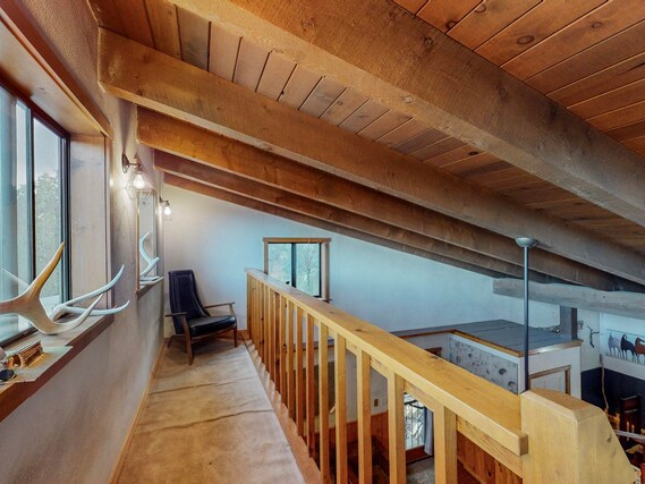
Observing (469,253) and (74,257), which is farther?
(469,253)

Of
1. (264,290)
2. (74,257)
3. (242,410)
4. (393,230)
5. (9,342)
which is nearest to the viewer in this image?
(9,342)

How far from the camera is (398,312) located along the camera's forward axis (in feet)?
19.6

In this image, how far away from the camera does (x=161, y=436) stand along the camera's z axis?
2101mm

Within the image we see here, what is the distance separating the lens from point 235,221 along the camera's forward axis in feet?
16.4

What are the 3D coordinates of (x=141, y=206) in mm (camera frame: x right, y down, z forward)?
(-1737, -337, 3170)

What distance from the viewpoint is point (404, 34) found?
1.14 m

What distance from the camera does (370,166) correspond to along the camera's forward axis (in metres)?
2.18

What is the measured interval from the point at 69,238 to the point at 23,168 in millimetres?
462

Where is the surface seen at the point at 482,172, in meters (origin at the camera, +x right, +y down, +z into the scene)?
(1.08, -0.47, 2.28)

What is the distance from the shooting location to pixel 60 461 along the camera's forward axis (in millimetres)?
1169

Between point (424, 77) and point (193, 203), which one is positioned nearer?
point (424, 77)

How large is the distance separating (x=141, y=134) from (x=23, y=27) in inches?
67.7

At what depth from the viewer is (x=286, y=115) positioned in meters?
1.97

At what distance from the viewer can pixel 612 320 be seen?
19.4ft

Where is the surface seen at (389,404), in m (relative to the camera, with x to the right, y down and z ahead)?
(0.19, 0.45, 0.94)

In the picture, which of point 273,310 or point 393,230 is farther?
point 393,230

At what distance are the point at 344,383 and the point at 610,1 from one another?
4.85 feet

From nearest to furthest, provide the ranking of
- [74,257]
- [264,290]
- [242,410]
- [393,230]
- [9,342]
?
[9,342] → [74,257] → [242,410] → [264,290] → [393,230]

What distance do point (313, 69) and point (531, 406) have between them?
111cm

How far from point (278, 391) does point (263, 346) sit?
613 millimetres

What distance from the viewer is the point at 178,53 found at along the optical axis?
1.69 m

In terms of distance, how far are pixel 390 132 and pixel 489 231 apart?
7.09ft
